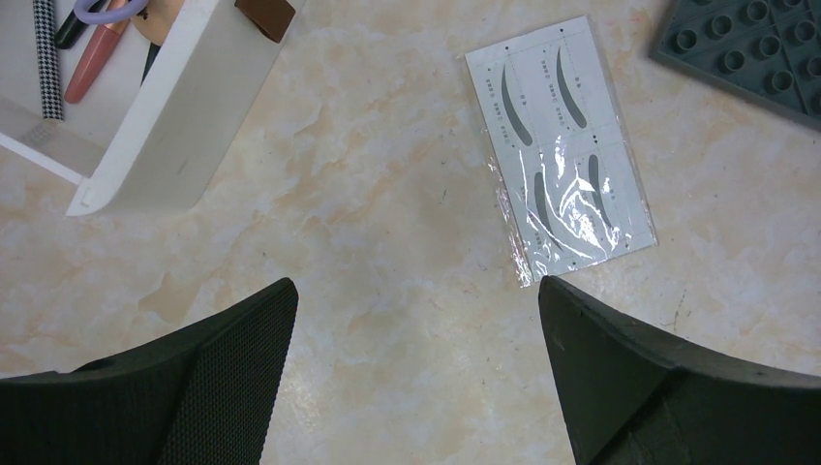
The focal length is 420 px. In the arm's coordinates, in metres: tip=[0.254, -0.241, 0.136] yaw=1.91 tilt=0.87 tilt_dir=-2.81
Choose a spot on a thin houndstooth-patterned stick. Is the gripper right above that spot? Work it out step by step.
Thin houndstooth-patterned stick: pixel (52, 67)
Where the gripper would land: (415, 263)
Error right in the picture ≈ -0.218 m
Error up in the picture ≈ 0.118 m
Picture right, in the arm's axes = (cos(yaw), sin(yaw)) = (cos(1.91), sin(1.91)) = (-0.333, 0.943)
Picture up, in the arm's axes = (-sin(yaw), cos(yaw)) = (-0.943, -0.333)
Move = error right × picture right + error up × picture up = -0.218 × (-0.333, 0.943) + 0.118 × (-0.943, -0.333) = (-0.039, -0.245) m
Target = tip + move = (0.254, -0.241) + (-0.039, -0.245) = (0.215, -0.486) m
Distance to move = √((-0.039)² + (-0.245)²) = 0.248 m
Lined up (within 0.02 m)? 0.248 ≥ 0.02, so no
